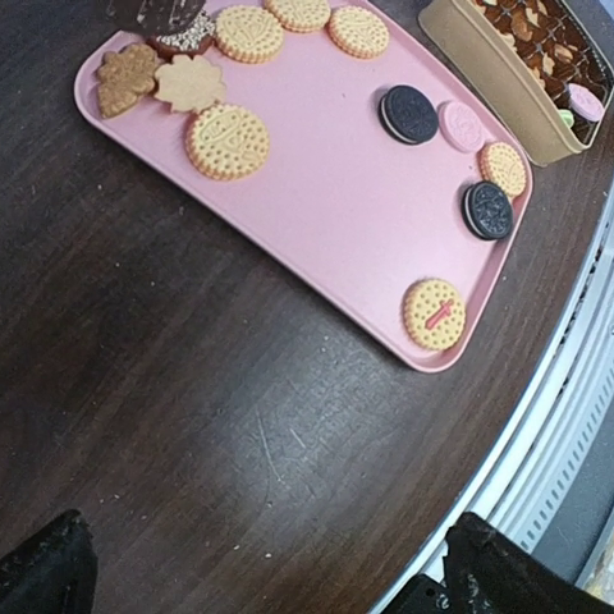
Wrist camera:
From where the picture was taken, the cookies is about 235mm away.
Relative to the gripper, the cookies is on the left.
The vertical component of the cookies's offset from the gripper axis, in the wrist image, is 85mm up.
